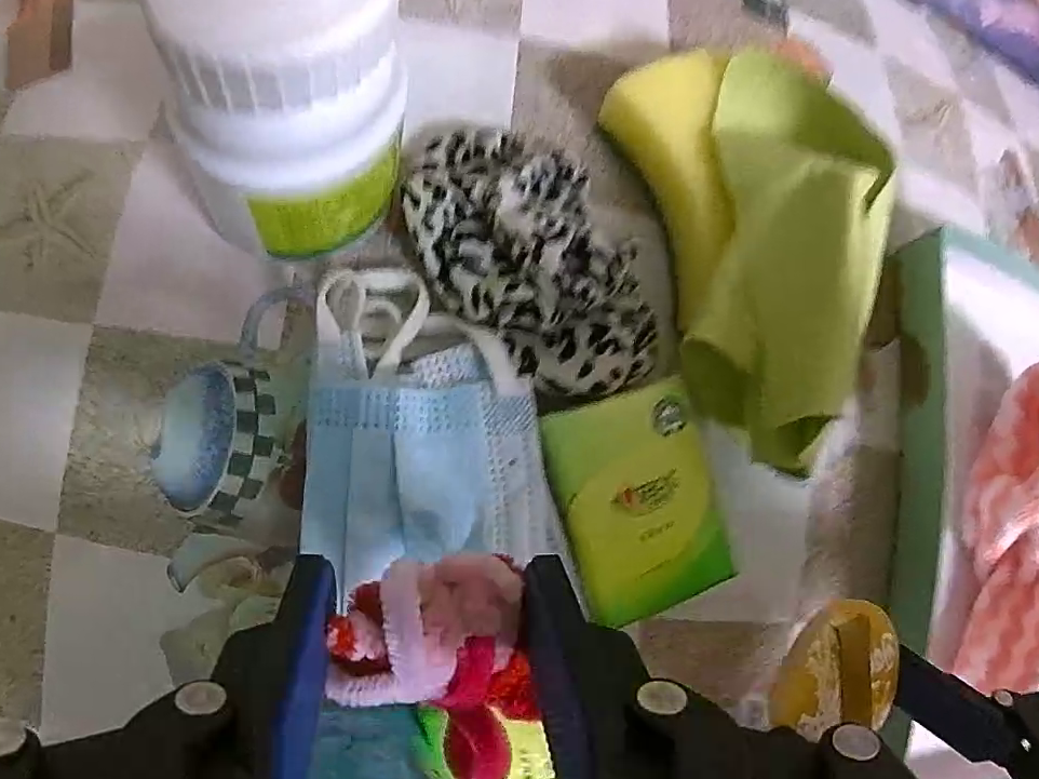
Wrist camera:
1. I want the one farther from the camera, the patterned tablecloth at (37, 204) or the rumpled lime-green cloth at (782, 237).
patterned tablecloth
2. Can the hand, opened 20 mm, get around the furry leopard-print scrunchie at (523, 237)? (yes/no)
No.
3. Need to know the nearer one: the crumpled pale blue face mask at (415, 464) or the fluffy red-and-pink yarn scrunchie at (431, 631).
fluffy red-and-pink yarn scrunchie
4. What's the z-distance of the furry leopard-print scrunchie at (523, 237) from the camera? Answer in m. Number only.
0.168
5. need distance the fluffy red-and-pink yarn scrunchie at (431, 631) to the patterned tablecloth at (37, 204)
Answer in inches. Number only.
7.6
